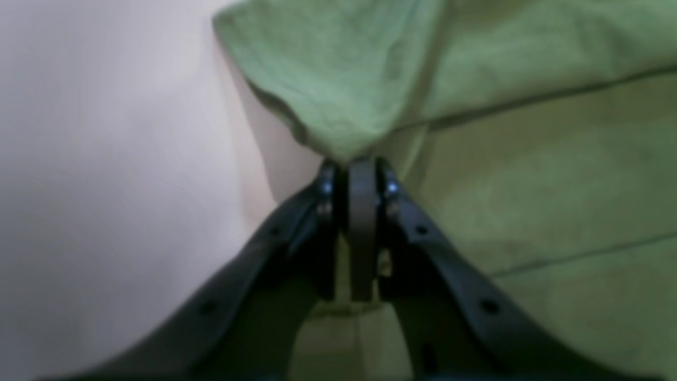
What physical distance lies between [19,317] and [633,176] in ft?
0.997

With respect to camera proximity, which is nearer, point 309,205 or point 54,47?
point 309,205

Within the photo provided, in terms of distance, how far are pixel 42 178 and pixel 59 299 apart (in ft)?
0.204

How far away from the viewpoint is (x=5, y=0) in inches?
6.98

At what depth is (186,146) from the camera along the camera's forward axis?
0.168m

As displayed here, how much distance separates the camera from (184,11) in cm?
16.9

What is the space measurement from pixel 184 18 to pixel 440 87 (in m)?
0.128

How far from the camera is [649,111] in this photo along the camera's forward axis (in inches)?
5.62

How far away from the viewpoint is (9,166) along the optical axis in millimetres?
176

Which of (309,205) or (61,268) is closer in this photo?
(309,205)

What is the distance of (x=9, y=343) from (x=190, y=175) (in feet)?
0.431

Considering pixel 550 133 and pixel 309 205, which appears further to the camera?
pixel 550 133

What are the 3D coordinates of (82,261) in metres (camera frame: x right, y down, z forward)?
(-0.128, 0.036, 0.174)

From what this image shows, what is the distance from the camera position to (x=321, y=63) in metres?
0.149

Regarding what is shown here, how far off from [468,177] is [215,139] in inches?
4.69

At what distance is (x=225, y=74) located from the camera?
16.7 cm

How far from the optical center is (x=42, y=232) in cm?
17.5

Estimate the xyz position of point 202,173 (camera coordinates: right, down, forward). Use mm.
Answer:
(-66, -8, 167)

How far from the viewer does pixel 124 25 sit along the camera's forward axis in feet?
0.563

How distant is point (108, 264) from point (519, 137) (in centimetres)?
20.5

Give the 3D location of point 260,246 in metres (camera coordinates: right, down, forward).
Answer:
(-0.018, 0.013, 0.079)
